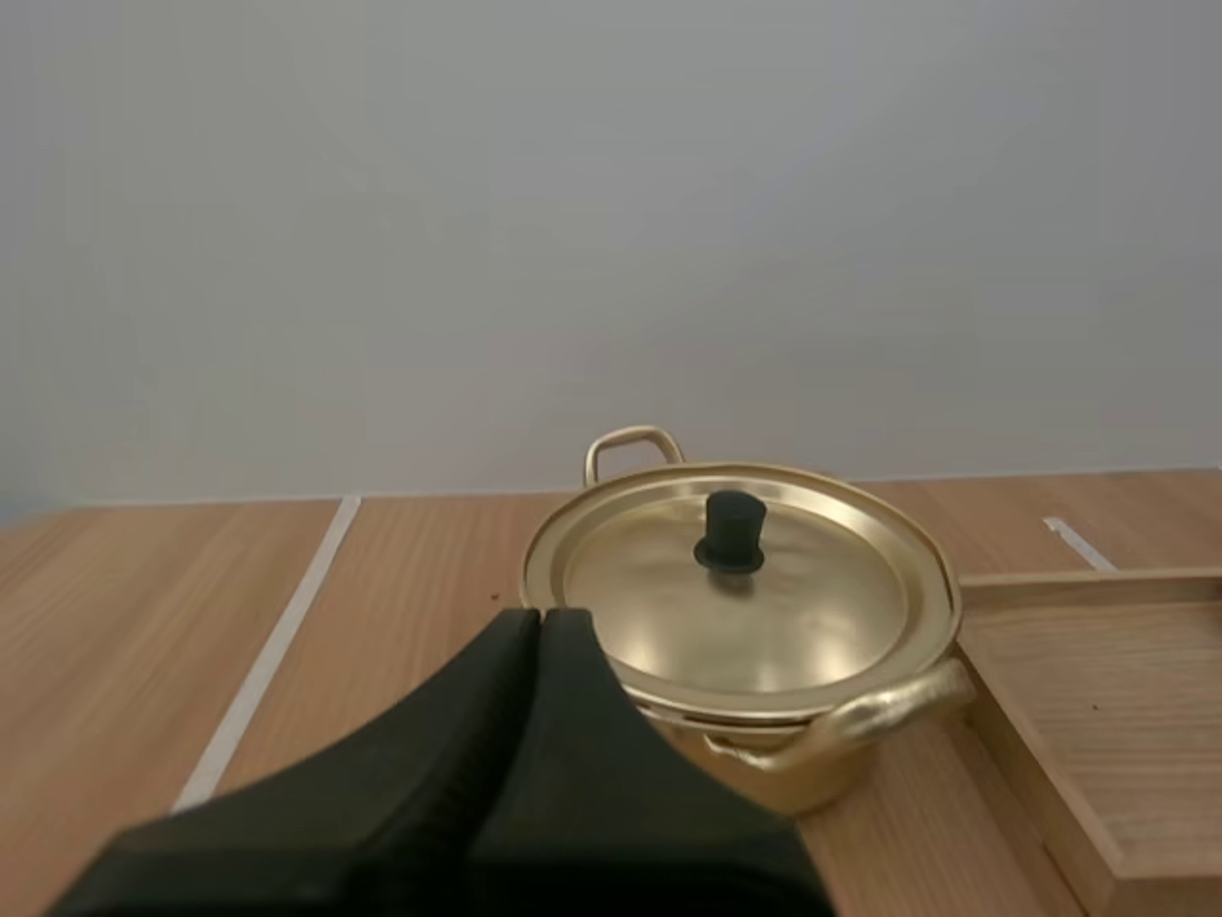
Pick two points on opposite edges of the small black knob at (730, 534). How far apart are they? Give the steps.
Physical span ≈ 3.1 cm
Edges: (728, 572), (733, 492)
Apparent span = √((733 − 728)² + (572 − 492)²) = 80 px
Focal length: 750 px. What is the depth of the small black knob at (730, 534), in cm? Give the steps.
Distance from the camera = focal length × physical span / apparent span = 750 × 3.1 / 80 = 29.1 cm
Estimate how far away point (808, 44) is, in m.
0.391
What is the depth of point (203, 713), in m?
0.325
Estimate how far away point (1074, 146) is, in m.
0.424
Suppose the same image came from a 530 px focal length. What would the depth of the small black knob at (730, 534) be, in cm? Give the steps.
Distance from the camera = focal length × physical span / apparent span = 530 × 3.1 / 80 = 20.5 cm
